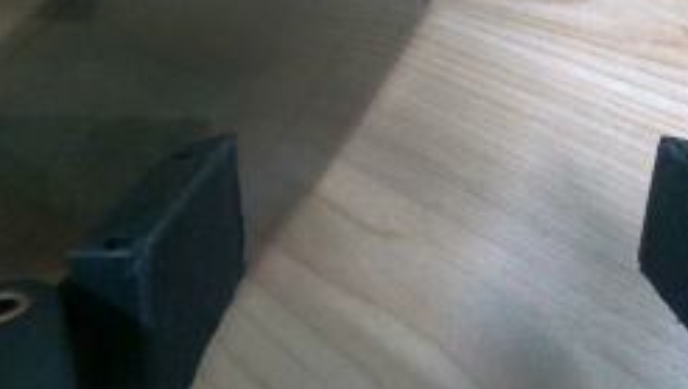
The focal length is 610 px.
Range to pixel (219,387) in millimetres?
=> 132
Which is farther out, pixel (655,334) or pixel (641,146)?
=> pixel (641,146)
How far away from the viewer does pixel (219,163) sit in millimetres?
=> 90
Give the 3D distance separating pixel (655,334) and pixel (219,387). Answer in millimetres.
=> 90
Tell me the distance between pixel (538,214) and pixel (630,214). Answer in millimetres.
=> 21
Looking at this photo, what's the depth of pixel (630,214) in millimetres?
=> 136
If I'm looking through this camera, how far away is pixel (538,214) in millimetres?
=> 139
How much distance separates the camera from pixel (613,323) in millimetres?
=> 124
